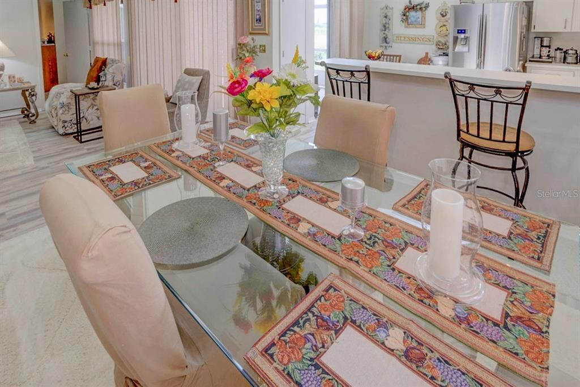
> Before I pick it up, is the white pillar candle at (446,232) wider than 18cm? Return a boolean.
False
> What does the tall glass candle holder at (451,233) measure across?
About 15cm, judging by the image.
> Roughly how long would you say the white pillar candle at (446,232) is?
It measures roughly 23cm.
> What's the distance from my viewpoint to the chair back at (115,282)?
Maybe 100cm.
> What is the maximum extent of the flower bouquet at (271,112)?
I make the flower bouquet at (271,112) about 45cm.
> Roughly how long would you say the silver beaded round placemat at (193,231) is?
I'd say 35cm.
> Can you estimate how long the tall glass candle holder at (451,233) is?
I'd put the tall glass candle holder at (451,233) at 38cm.
